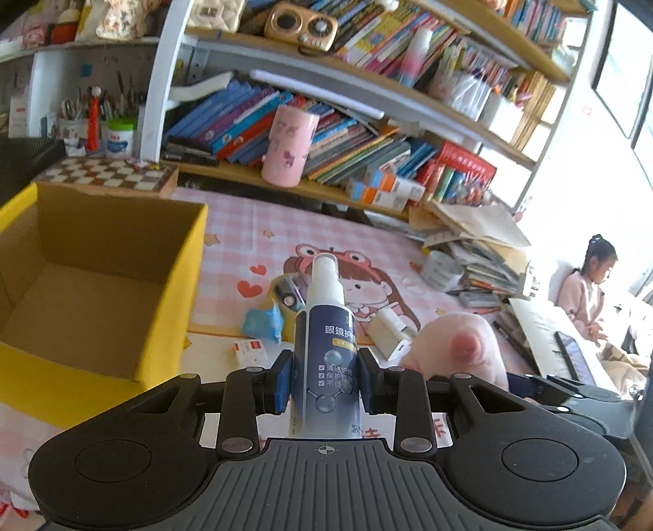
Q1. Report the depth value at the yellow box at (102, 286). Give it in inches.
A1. 11.4 inches, roughly.

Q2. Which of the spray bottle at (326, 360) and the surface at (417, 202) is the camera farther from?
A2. The surface at (417, 202).

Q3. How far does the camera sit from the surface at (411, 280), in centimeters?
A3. The depth is 54.8 centimeters.

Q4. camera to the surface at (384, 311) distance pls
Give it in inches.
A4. Depth: 14.6 inches.

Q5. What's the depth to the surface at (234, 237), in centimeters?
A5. 47.0 centimeters from the camera.

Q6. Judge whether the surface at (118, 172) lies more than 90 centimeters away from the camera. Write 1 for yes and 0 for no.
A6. 0

